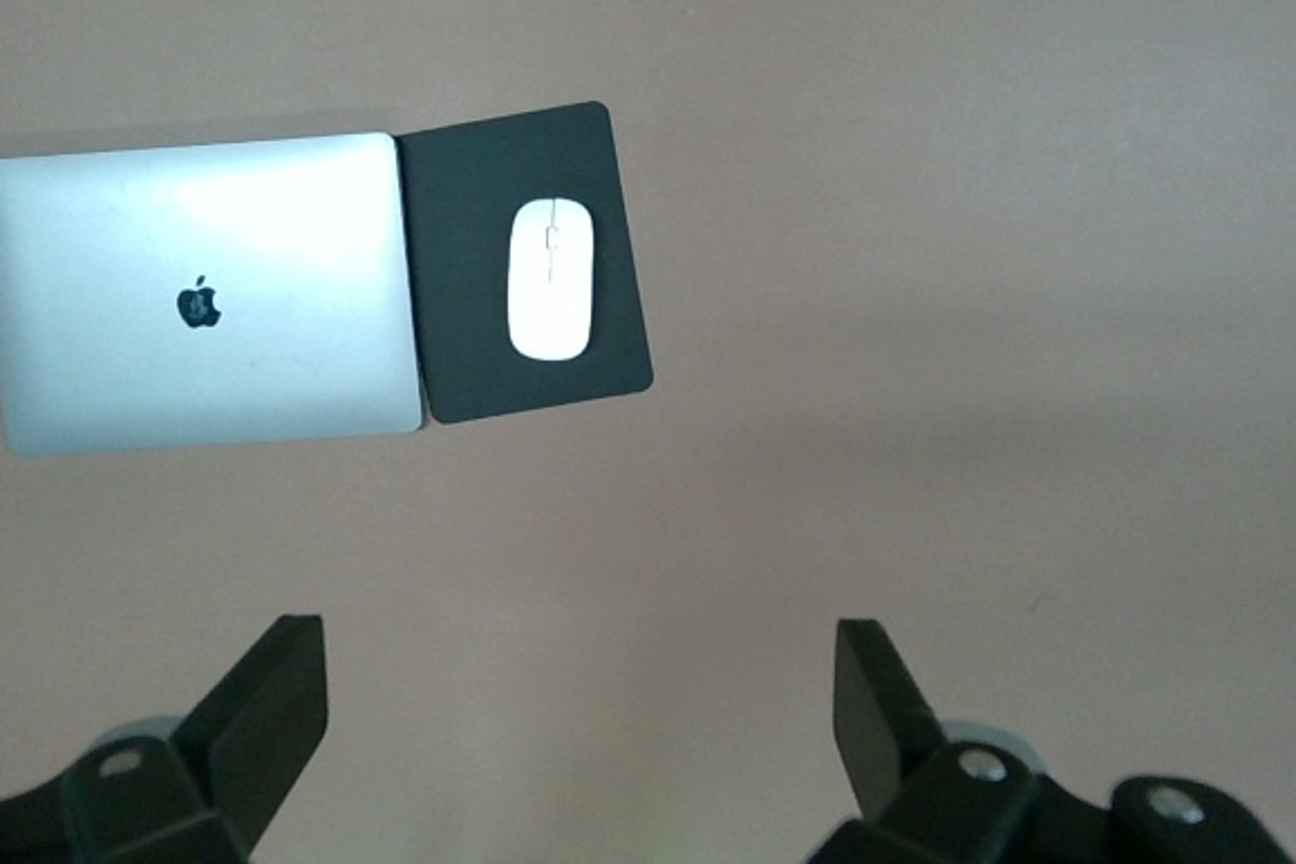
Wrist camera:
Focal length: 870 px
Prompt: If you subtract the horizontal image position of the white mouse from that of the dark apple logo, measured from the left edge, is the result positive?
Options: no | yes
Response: no

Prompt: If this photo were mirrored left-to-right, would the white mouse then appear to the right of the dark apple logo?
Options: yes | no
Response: no

